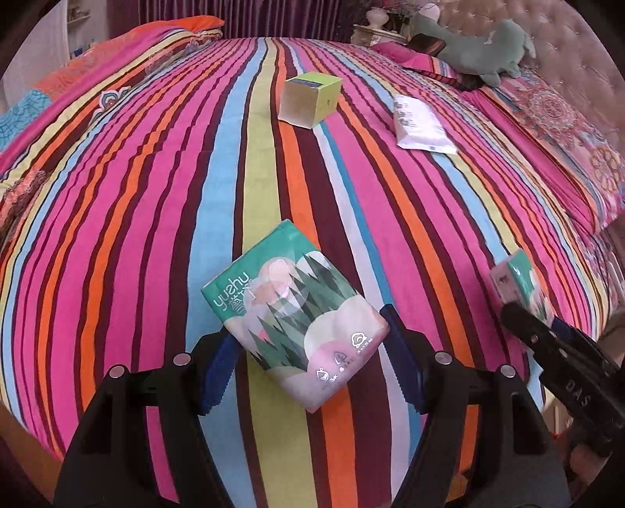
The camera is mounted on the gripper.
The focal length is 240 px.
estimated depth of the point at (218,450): 95mm
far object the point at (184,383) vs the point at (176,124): the point at (176,124)
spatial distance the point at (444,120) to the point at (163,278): 535mm
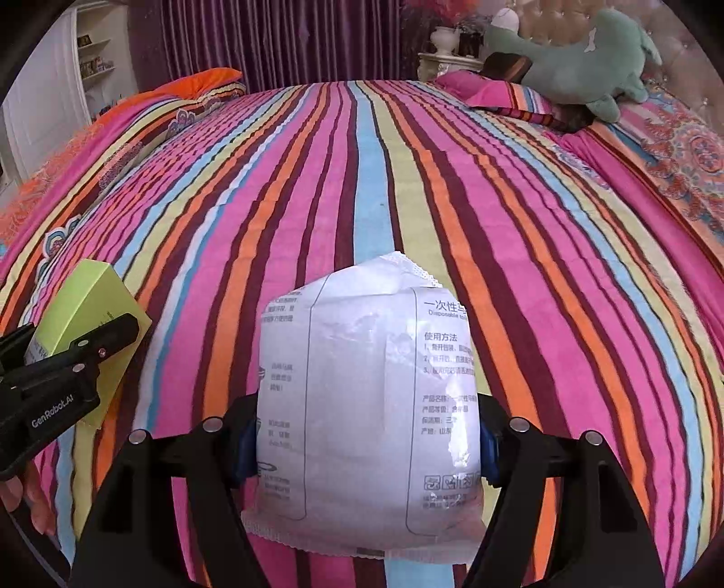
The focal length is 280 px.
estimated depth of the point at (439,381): 79mm
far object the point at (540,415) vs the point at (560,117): the point at (560,117)
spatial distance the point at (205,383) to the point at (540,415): 200mm
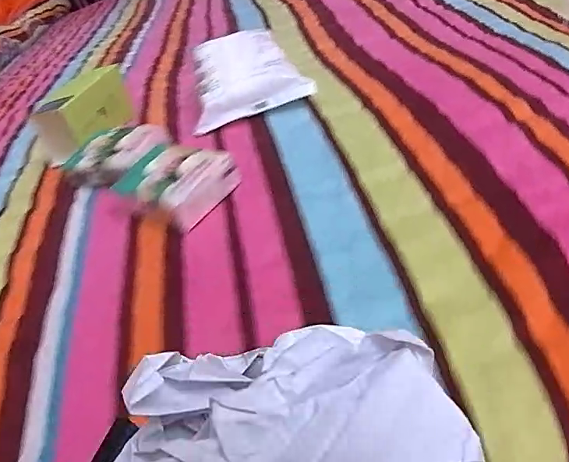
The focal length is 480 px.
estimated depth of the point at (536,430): 145mm
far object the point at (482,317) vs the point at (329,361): the point at (482,317)
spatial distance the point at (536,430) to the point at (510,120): 217mm
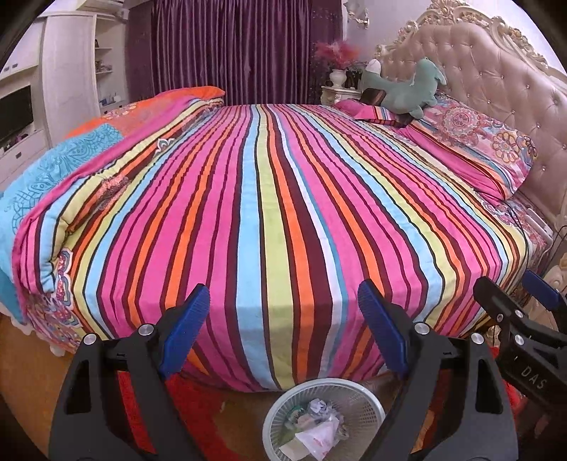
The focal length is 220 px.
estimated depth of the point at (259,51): 2111mm
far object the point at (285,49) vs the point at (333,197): the point at (285,49)
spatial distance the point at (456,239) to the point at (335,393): 428mm
